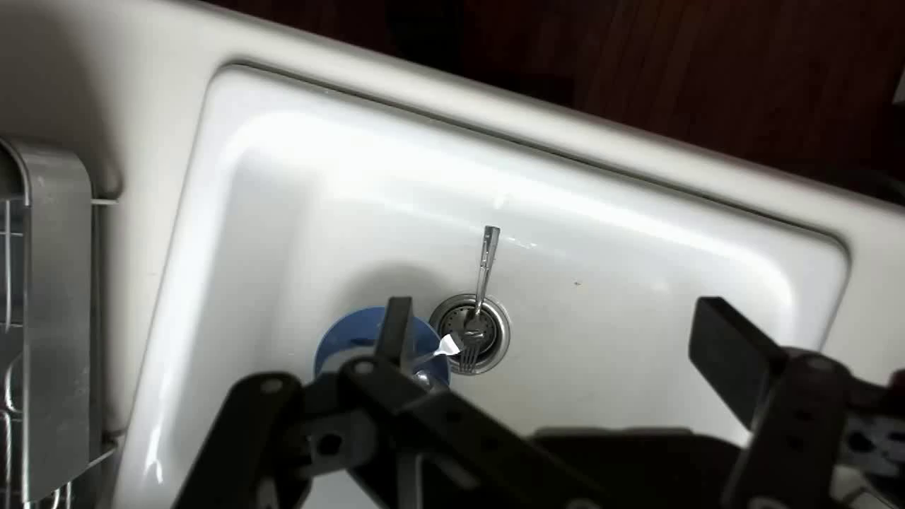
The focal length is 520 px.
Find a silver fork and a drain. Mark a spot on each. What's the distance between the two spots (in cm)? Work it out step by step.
Silver fork: pixel (472, 336), depth ~ 71.1 cm
Drain: pixel (447, 319), depth ~ 70.8 cm
Gap across the image ~ 4.2 cm
Depth gap = 71.1 - 70.8 = 0.3 cm
Distance = sqrt(gap across the image**2 + depth gap**2) = sqrt(4.2**2 + 0.3**2) = 4.2 cm
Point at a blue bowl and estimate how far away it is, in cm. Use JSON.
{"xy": [353, 333], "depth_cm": 66.5}
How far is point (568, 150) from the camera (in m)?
0.494
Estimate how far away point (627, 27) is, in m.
1.390
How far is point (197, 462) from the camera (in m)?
0.087
